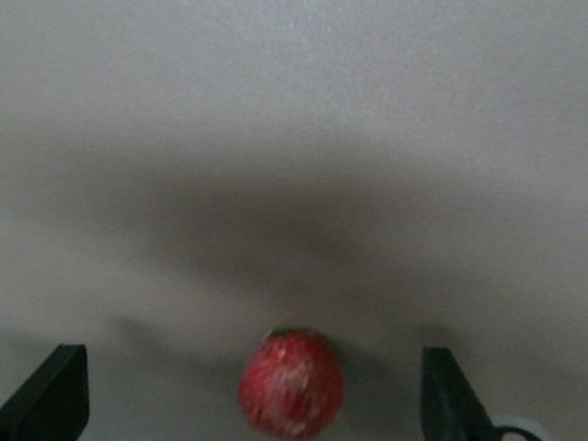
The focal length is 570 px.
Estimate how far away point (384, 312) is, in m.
0.178
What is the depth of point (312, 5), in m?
0.167
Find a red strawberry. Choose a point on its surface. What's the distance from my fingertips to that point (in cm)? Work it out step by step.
Where the fingertips would meet: at (255, 359), depth ≈ 16.4 cm
Red strawberry: at (291, 387), depth ≈ 16.1 cm
Ahead = object depth − fingertip depth = 16.1 − 16.4 = -0.3 cm
Right of the fingertips ≈ 1.0 cm
Down from the fingertips ≈ 0.7 cm
Straight-line distance = √(ahead² + right² + down²) = √((-0.3)² + 1.0² + 0.7²) = 1.3 cm
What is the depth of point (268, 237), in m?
0.175
